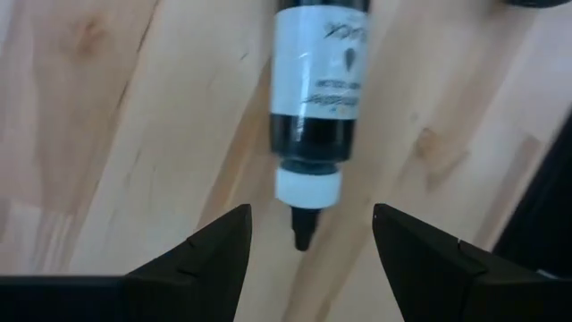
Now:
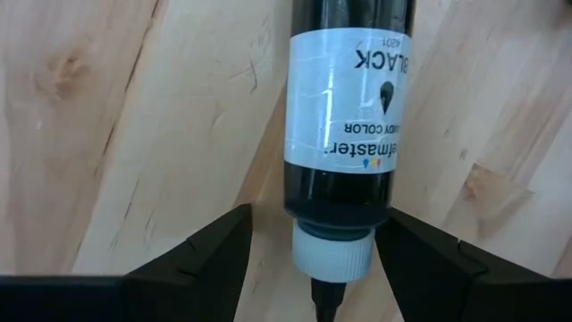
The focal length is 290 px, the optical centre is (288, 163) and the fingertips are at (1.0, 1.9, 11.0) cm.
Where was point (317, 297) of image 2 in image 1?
[297, 225]
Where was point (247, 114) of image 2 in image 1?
[237, 78]
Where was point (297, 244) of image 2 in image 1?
[280, 181]
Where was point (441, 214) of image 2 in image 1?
[397, 168]
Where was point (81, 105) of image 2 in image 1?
[99, 64]
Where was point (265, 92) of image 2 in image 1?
[253, 60]
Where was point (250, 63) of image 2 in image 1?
[241, 37]
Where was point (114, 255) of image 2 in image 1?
[127, 193]
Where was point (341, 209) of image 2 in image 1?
[314, 146]
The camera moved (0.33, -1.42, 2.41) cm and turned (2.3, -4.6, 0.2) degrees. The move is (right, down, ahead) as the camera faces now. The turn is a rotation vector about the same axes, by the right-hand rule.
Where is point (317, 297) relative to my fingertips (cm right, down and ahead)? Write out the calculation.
Match in image 1: (297, 225)
Lens distortion: small
With the camera's turn undone = (297, 225) rotated by (-2.3, 4.6, -0.2) degrees = (321, 238)
Disparity in y = 238 - 297 = -59 px
Pixels from centre = 238 - 163 = 75 px
Depth = (focal length × move down - pixels from centre × move ahead) / disparity = (290 × (-1.42) - 75 × 2.41) / (-59) = (-411.8 - 180.75) / (-59) = -592.55 / (-59) = 10.0 cm
Right of the camera = (x - centre x) × depth / focal length = (317 - 288) × 10.0 / 290 = 1.0 cm
Down from the camera = (y - centre y) × depth / focal length = (297 - 163) × 10.0 / 290 = 4.6 cm
From the fingertips = (right, down, depth) - fingertips = (1.0, 4.6, 10.0) - (1.0, 1.9, 11.0) = (0.0, 2.7, -1.0) cm
Between the fingers? no
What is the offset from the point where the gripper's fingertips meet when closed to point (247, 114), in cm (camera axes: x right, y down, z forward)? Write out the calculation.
Match in image 1: (237, 78)
Lens distortion: small
With the camera's turn undone = (237, 78) rotated by (-2.3, 4.6, -0.2) degrees = (261, 91)
Disparity in y = 91 - 114 = -23 px
Pixels from centre = 91 - 163 = -72 px
Depth = (focal length × move down - pixels from centre × move ahead) / disparity = (290 × (-1.42) - (-72) × 2.41) / (-23) = (-411.8 - (-173.52)) / (-23) = -238.28 / (-23) = 10.4 cm
Right of the camera = (x - centre x) × depth / focal length = (247 - 288) × 10.4 / 290 = -1.5 cm
Down from the camera = (y - centre y) × depth / focal length = (114 - 163) × 10.4 / 290 = -1.8 cm
From the fingertips = (right, down, depth) - fingertips = (-1.5, -1.8, 10.4) - (1.0, 1.9, 11.0) = (-2.5, -3.7, -0.6) cm
Between the fingers? no
